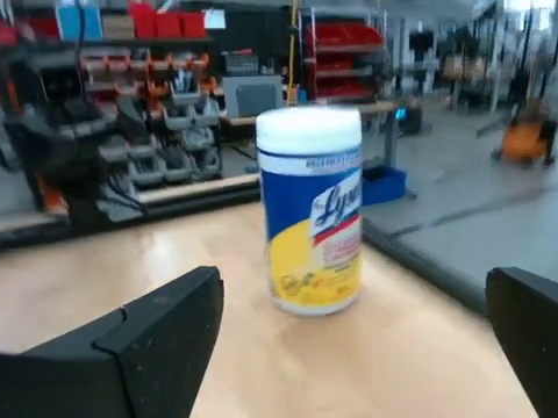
Work out how far pixel (x=28, y=73) is from the camera's viewpoint. No need to be exact.
Roughly 0.5 m from the viewpoint.

How far from pixel (x=154, y=160) is pixel (x=19, y=189)? No need to be exact.
It comes to 1.0 m.

If you stretched a string from pixel (x=28, y=73) straight to pixel (x=241, y=81), how long would it be? No need to be exact.
approx 1.9 m

Please report the distance between the lens and pixel (x=241, y=81). No need to be exact.
Somewhere near 2.2 m.

Which is closer to the camera if you compare pixel (x=48, y=157) and pixel (x=154, y=160)?
Pixel (x=48, y=157), it seems.

